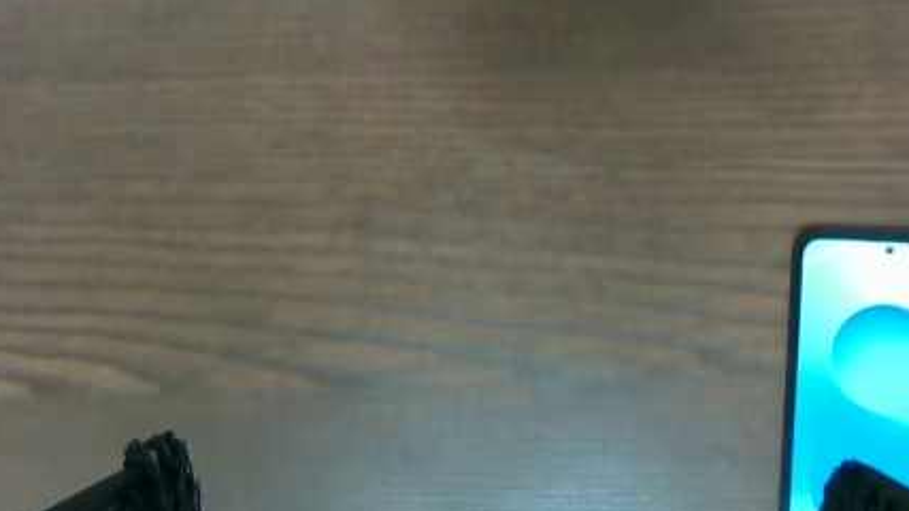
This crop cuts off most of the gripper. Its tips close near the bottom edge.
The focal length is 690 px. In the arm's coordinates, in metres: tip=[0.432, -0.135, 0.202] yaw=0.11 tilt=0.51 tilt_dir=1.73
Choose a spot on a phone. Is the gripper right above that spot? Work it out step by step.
Phone: pixel (880, 390)
Spot straight below the gripper: (516, 363)
Error right in the picture ≈ 0.153 m
Error up in the picture ≈ -0.010 m
Picture right, in the arm's axes = (cos(yaw), sin(yaw)) = (cos(0.11), sin(0.11)) = (0.994, 0.110)
Picture up, in the arm's axes = (-sin(yaw), cos(yaw)) = (-0.110, 0.994)
Move = error right × picture right + error up × picture up = 0.153 × (0.994, 0.110) + (-0.010) × (-0.110, 0.994) = (0.153, 0.007) m
New position = tip + move = (0.432, -0.135) + (0.153, 0.007) = (0.585, -0.128) m
Distance to move = √(0.153² + 0.007²) = 0.153 m
Lined up (within 0.02 m)? 0.153 ≥ 0.02, so no
